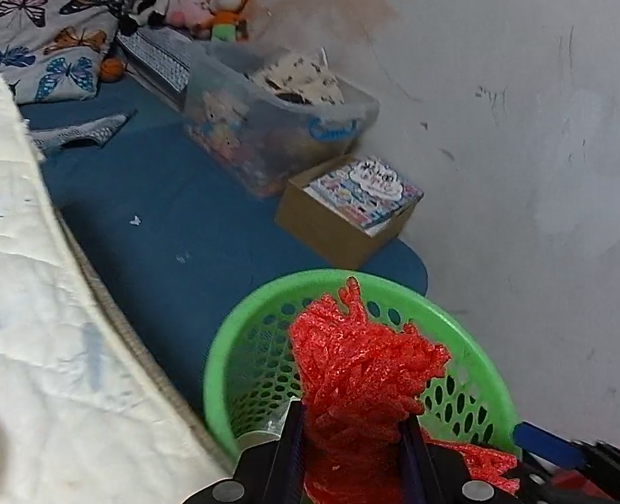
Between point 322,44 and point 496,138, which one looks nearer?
point 496,138

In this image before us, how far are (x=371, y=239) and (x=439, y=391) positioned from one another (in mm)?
449

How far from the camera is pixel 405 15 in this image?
2.790ft

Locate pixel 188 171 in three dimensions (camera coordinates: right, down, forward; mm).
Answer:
(-283, -191, 927)

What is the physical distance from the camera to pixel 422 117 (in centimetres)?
90.6

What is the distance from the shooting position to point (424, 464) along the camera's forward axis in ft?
0.270

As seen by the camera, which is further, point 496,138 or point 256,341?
point 496,138

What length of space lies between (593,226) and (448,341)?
0.551m

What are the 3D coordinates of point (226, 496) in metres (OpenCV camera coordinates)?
(-0.018, 0.048, 0.071)

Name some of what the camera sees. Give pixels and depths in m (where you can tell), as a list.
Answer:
- red foam net [359,392]
- green perforated basket [242,345]: 0.321 m

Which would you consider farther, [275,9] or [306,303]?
[275,9]

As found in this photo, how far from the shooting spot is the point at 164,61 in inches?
45.09

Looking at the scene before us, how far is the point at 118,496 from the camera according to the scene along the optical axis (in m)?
0.160

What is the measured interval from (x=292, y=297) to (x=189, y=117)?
825 millimetres

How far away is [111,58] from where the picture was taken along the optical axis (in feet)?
4.077

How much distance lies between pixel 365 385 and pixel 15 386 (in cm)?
19.8

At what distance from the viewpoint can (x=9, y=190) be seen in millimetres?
283

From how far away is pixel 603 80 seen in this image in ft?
1.981
